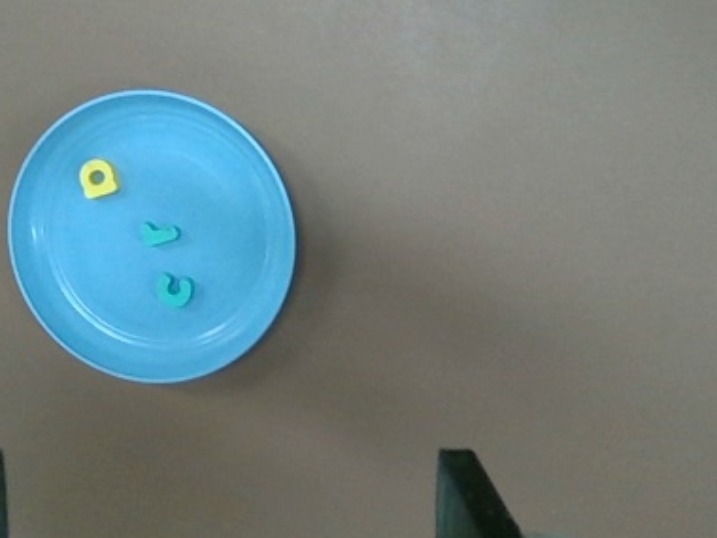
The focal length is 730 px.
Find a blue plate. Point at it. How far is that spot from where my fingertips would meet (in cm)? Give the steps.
Where the fingertips would meet: pixel (224, 464), depth ~ 16.4 cm
Blue plate: pixel (157, 278), depth ~ 51.3 cm
Ahead = object depth - fingertip depth = 51.3 - 16.4 = 34.9 cm
Right of the fingertips ~ -6.8 cm
Down from the fingertips ~ 0.1 cm
Distance = sqrt(ahead**2 + right**2 + down**2) = sqrt(34.9**2 + (-6.8)**2 + 0.1**2) = 35.6 cm
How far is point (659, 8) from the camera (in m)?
0.450
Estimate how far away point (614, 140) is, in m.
0.463
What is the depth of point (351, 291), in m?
0.500
